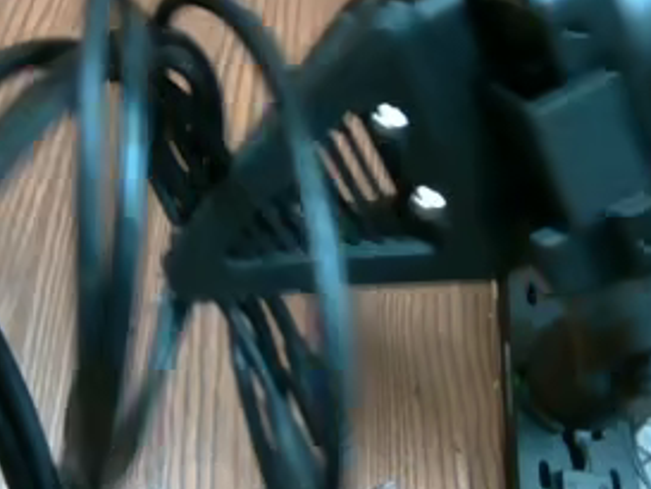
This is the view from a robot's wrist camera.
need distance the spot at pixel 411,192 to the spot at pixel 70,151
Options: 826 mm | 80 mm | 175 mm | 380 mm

380 mm

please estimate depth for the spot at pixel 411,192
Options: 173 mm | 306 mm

173 mm

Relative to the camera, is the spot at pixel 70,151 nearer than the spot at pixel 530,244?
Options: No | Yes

No

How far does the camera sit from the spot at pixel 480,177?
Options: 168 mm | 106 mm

168 mm

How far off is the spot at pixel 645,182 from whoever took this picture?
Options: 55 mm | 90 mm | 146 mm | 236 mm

146 mm

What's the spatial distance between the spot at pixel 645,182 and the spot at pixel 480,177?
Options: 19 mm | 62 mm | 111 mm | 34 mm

34 mm

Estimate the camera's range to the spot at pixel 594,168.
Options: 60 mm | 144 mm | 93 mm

144 mm

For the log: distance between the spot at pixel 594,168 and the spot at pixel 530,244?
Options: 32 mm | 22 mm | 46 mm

22 mm

